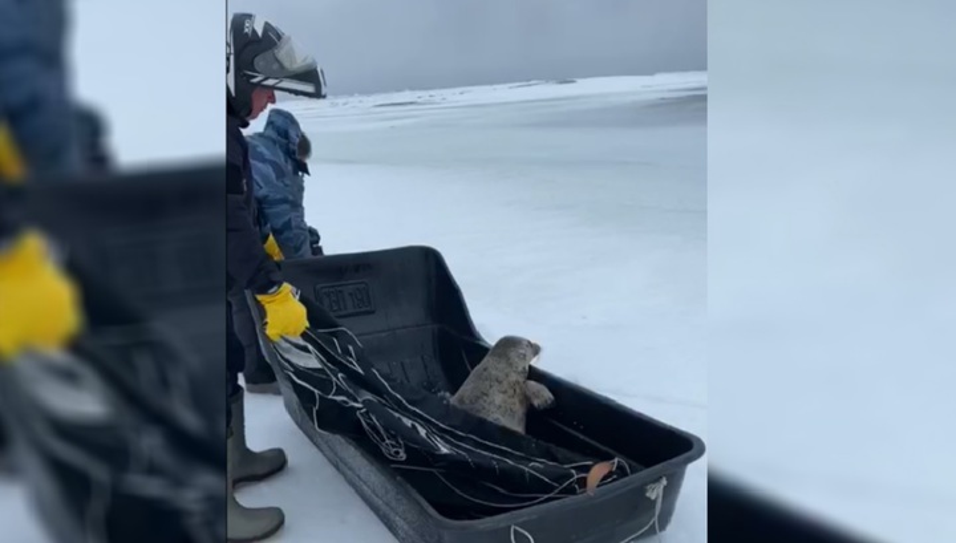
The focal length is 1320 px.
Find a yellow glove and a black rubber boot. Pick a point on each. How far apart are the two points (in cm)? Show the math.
Yellow glove: pixel (283, 313), depth ~ 468.6 cm
Black rubber boot: pixel (246, 456), depth ~ 476.2 cm
Difference across the image ~ 53.3 cm
Depth difference = 476.2 - 468.6 = 7.6 cm
Total distance = sqrt(difference across the image**2 + depth difference**2) = sqrt(53.3**2 + 7.6**2) = 53.8 cm
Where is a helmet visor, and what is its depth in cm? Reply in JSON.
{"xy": [284, 60], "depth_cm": 469.6}
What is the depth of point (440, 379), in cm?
593.0
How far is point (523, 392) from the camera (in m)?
5.364
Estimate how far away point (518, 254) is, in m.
6.242
